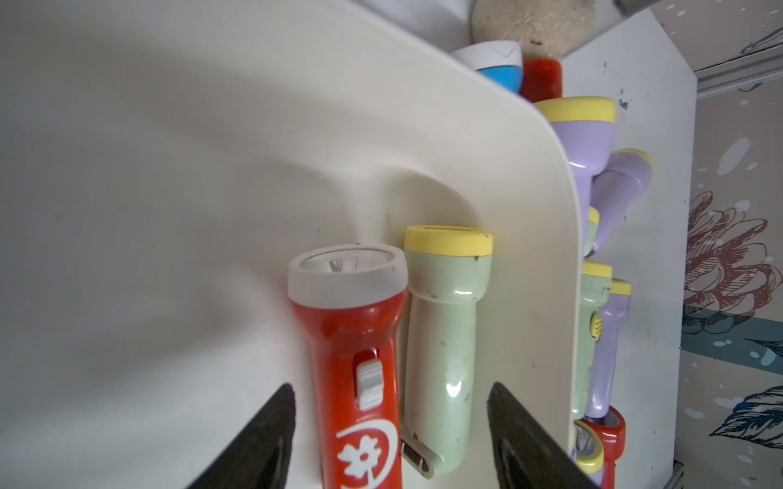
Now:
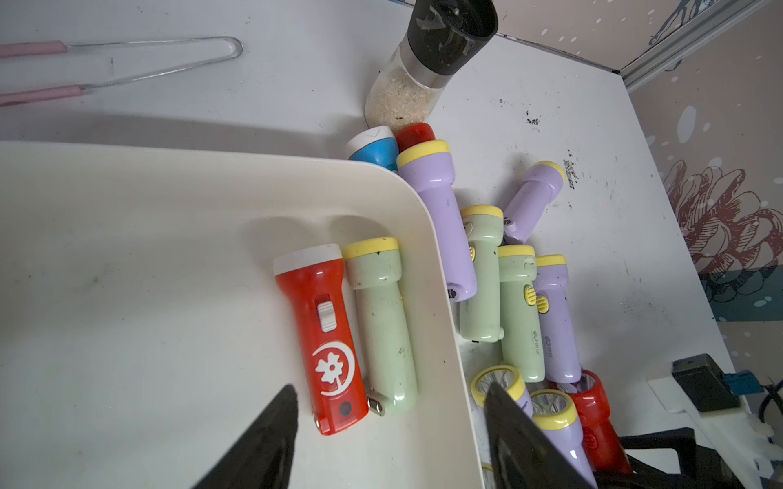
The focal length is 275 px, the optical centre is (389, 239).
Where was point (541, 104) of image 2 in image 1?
[635, 85]
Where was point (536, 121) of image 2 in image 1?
[626, 105]
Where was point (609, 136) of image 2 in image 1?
[670, 147]
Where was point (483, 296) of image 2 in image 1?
hidden
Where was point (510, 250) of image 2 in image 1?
[593, 268]
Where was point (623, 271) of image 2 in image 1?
[640, 296]
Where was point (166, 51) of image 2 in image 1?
out of view
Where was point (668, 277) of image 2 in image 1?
[666, 306]
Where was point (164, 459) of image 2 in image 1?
out of view
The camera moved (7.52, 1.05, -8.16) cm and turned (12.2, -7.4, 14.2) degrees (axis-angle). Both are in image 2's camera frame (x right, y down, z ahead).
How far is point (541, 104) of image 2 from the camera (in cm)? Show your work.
Match in image 1: (635, 85)
Lens distortion: small, but non-square pixels can throw off triangulation
Depth ≈ 43.4 cm
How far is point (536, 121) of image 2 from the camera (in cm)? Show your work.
Match in image 1: (626, 105)
Lens distortion: small, but non-square pixels can throw off triangulation
Depth ≈ 41.6 cm
